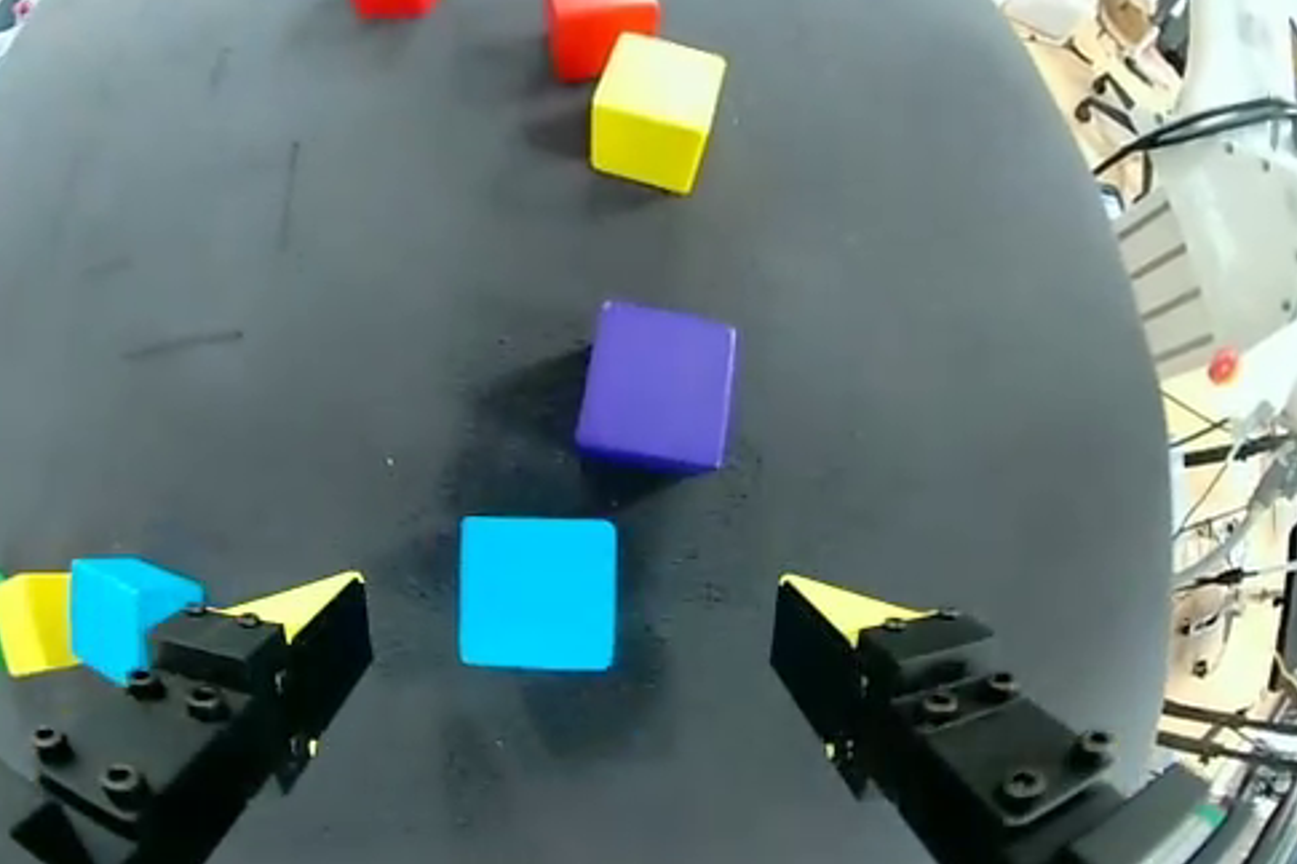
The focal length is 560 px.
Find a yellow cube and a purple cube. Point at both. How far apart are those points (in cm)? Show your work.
Yellow cube: pixel (653, 111), depth: about 12.8 cm
Purple cube: pixel (659, 391), depth: about 11.2 cm
Gap across the image: about 6.9 cm
Depth gap = 12.8 - 11.2 = 1.6 cm
Straight-line distance = sqrt(gap across the image^2 + depth gap^2) = sqrt(6.9^2 + 1.6^2) = 7.1 cm
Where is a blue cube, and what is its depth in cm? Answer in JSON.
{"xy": [533, 573], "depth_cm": 10.3}
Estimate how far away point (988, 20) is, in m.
0.18
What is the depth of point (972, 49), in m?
0.17
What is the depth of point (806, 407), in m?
0.14
